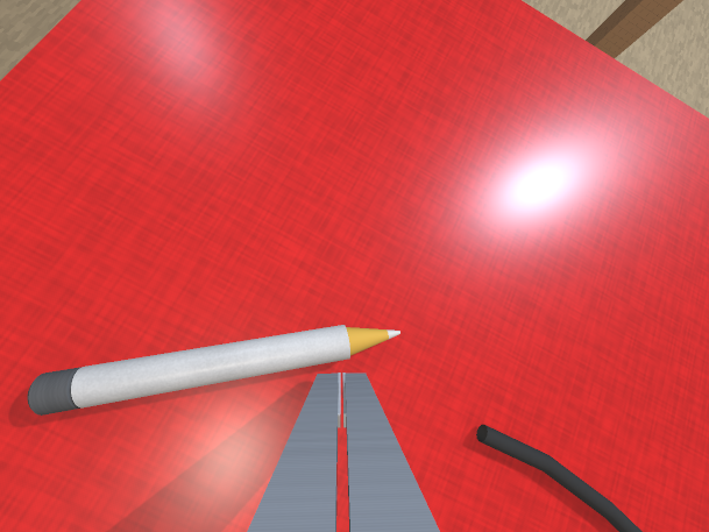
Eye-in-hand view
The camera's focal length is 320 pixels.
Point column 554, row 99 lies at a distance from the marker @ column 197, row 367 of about 193 mm.
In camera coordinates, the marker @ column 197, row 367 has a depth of 93 mm.
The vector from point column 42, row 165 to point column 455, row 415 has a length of 170 mm.
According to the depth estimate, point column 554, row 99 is 157 mm from the camera.
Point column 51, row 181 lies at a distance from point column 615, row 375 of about 226 mm.
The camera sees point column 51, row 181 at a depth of 106 mm.
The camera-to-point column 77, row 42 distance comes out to 118 mm.
